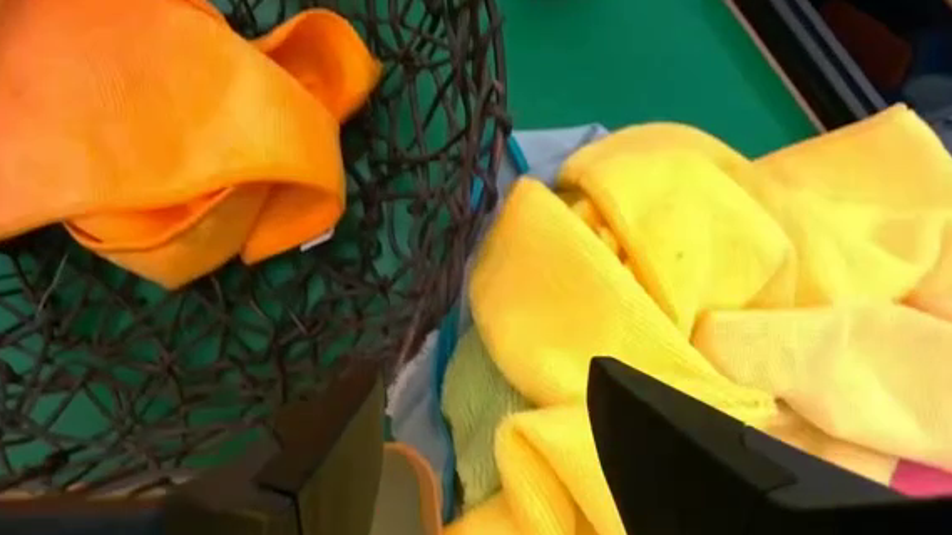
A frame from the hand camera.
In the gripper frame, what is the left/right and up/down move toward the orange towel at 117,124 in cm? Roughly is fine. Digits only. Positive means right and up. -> [-15, 5]
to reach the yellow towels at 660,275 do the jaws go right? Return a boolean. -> True
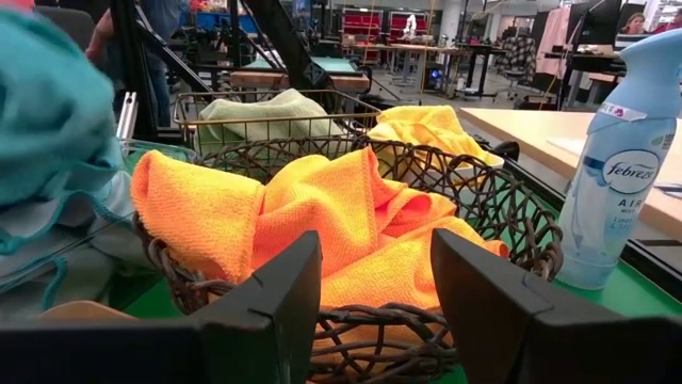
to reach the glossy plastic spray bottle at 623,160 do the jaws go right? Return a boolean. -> True
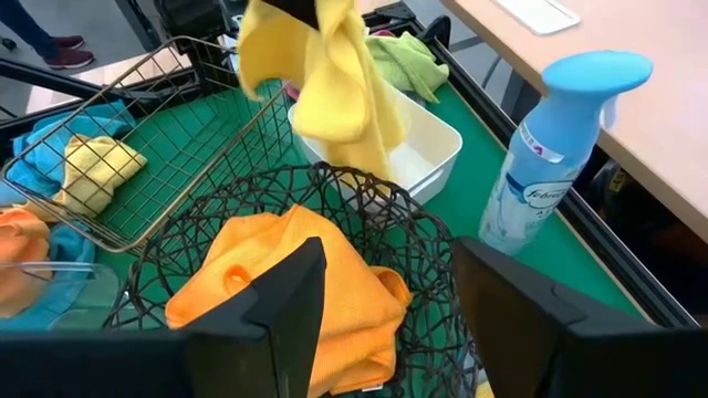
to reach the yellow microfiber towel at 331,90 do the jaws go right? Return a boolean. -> False
